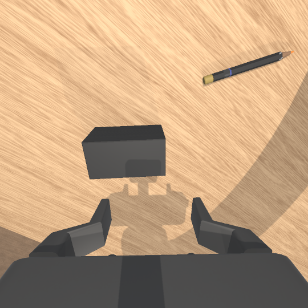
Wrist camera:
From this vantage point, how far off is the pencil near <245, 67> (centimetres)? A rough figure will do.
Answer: 22 cm
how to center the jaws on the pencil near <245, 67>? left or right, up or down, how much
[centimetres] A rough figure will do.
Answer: 12 cm right, 10 cm up
